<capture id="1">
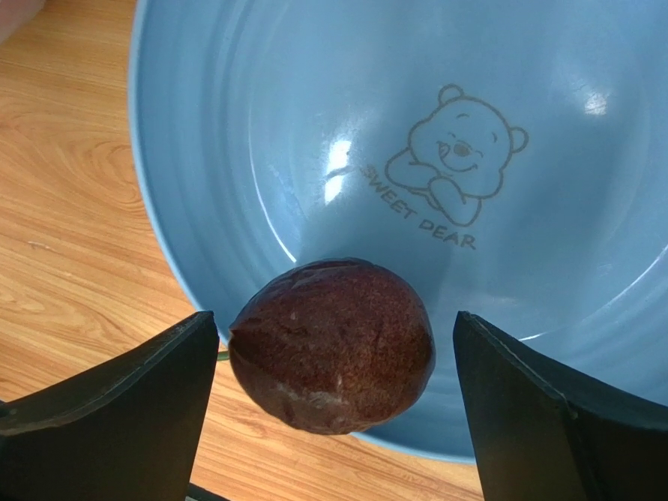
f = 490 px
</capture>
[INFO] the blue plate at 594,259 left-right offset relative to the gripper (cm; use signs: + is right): 7.9
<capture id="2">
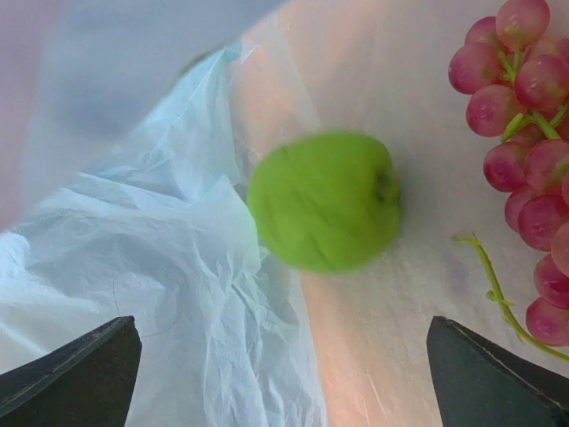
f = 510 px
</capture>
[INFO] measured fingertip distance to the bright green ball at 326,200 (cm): 9.2
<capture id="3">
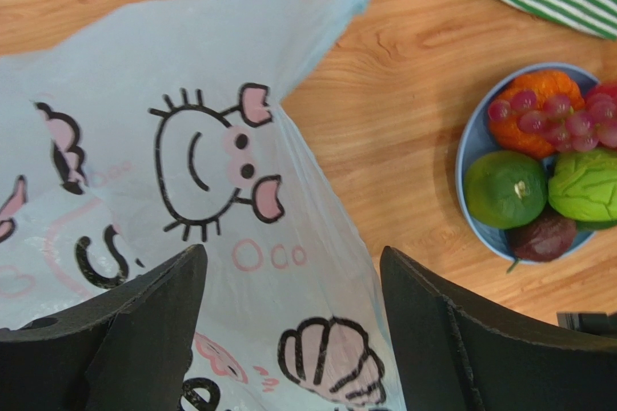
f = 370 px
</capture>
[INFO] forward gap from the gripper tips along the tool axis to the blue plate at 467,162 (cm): 18.8
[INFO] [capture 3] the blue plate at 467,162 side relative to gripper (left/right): right
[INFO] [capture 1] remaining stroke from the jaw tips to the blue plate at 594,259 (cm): 1.4
